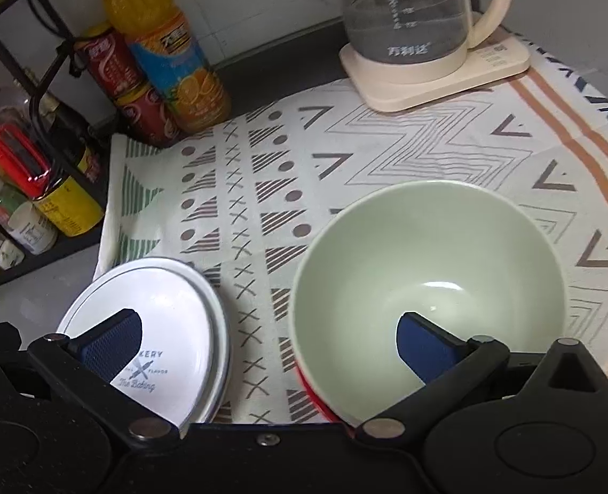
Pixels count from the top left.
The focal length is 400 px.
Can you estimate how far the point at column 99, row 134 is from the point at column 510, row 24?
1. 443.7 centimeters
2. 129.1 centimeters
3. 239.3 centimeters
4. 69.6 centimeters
4
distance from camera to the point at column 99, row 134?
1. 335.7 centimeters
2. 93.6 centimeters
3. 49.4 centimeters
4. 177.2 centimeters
3
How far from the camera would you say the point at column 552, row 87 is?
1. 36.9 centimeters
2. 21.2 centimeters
1
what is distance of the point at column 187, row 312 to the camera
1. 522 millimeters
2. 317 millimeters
2
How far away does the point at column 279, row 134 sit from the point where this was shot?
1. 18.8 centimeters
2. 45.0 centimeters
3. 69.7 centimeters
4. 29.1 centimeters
2
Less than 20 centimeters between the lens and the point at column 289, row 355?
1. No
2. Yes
1
